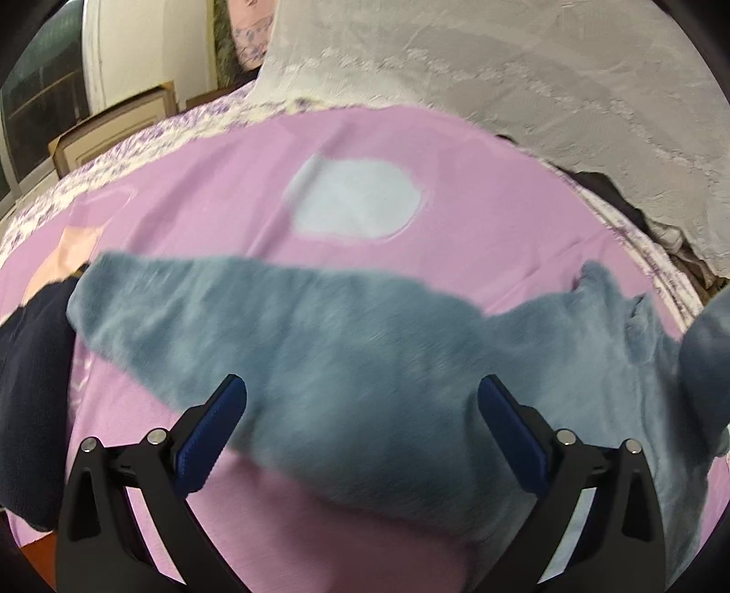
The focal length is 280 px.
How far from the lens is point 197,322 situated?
0.150m

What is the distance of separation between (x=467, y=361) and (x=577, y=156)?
552 millimetres

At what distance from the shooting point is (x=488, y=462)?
10.6 cm

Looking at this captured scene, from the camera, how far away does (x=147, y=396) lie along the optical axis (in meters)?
0.124

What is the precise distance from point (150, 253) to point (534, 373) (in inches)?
11.67

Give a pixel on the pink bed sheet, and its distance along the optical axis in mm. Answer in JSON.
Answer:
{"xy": [237, 183], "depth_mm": 267}

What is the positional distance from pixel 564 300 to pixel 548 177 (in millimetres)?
299

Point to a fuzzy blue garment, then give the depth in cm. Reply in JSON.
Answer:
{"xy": [347, 365], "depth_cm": 13.8}

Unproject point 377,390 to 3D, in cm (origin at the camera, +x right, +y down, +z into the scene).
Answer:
(0.8, 4.3, 13.0)

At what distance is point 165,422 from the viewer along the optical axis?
0.386ft

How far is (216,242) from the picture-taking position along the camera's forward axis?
207 mm

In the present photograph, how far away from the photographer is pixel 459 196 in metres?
0.283

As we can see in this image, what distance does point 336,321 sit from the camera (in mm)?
152

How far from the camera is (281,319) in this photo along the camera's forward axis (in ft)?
0.511

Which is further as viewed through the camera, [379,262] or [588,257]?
[588,257]

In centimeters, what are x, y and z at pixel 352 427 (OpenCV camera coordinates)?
(-0.4, 5.8, 11.9)

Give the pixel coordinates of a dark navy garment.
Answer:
[32,388]

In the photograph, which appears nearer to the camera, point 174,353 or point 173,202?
point 174,353

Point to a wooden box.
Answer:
[114, 123]

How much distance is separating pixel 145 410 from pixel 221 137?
43.6 centimetres
